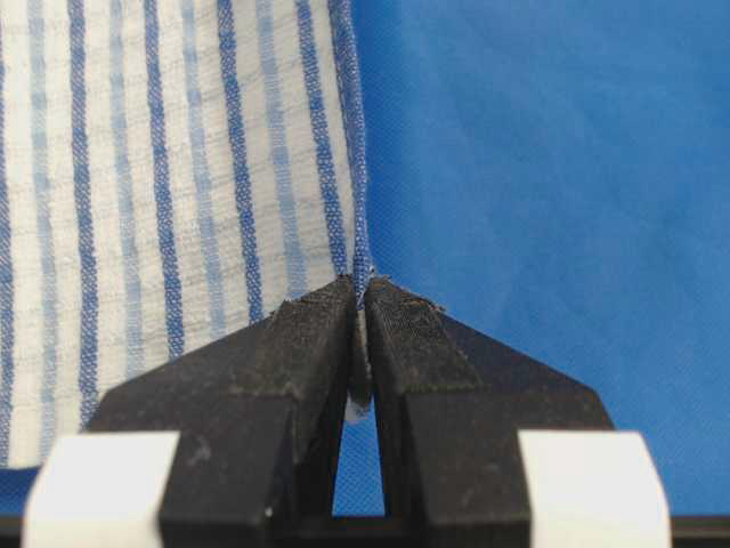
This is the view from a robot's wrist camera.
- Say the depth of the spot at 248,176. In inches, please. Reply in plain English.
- That's 8.4 in.
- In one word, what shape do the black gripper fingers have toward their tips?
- Tapered
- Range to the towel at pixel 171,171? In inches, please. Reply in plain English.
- Maybe 8.5 in.
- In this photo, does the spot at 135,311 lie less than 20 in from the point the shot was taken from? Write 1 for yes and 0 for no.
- 1
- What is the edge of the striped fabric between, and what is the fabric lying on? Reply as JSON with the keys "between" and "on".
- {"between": "the two black gripper fingers", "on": "a plain blue surface"}
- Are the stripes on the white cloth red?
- No, the stripes on the white cloth are blue.
